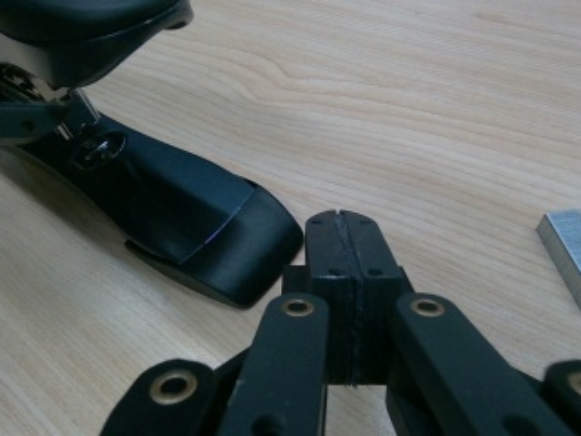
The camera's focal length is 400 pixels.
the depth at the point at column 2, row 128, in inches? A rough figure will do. 4 inches.
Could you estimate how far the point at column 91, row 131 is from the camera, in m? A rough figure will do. Close to 0.19 meters.
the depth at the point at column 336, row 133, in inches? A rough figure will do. 8 inches.
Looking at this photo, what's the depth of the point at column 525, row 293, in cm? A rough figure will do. Maybe 13 centimeters.
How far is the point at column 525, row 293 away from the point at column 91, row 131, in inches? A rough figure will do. Somewhere around 8 inches.
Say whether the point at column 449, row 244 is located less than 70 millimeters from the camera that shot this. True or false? false
